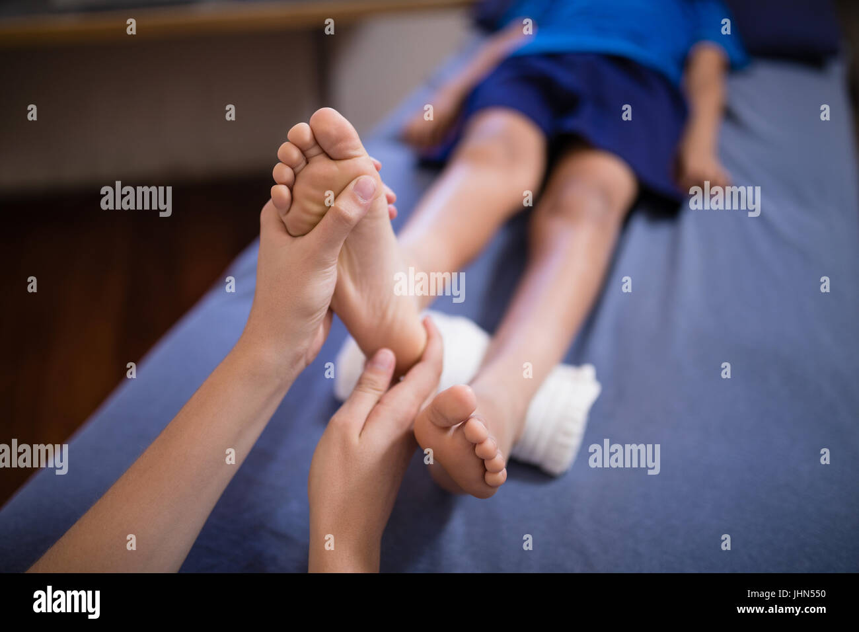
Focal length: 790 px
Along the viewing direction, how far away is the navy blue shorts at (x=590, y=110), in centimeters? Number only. 104.4
